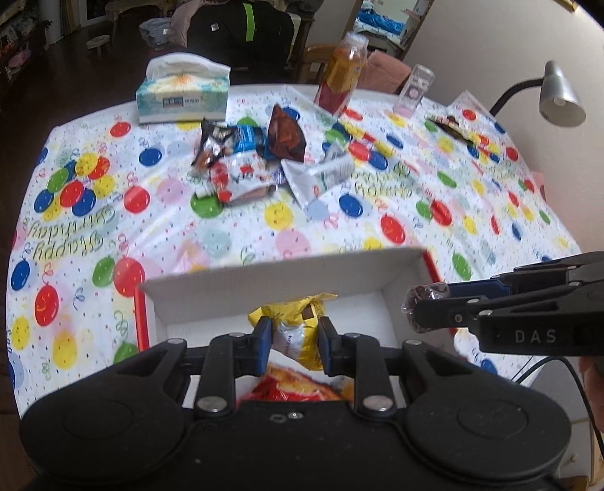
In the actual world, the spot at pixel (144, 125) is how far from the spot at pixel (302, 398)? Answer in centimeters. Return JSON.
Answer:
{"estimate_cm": 48.6}
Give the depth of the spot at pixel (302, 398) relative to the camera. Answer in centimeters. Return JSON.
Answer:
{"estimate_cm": 22.2}
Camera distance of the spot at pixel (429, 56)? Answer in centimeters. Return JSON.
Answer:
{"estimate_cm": 91.2}
